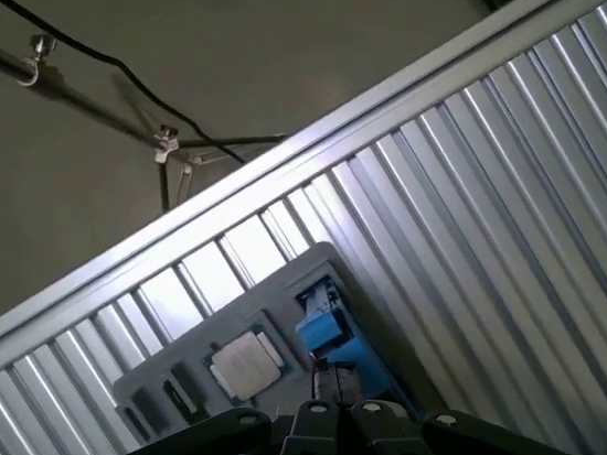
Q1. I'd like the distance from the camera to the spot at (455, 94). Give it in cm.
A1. 35.5 centimeters

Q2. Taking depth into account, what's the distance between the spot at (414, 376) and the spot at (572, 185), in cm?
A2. 19.7 centimeters

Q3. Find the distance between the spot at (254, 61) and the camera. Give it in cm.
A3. 119.5 centimeters

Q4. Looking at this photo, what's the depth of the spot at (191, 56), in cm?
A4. 119.7 centimeters

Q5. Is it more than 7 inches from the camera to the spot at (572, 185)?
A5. yes

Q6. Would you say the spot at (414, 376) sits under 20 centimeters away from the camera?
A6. no

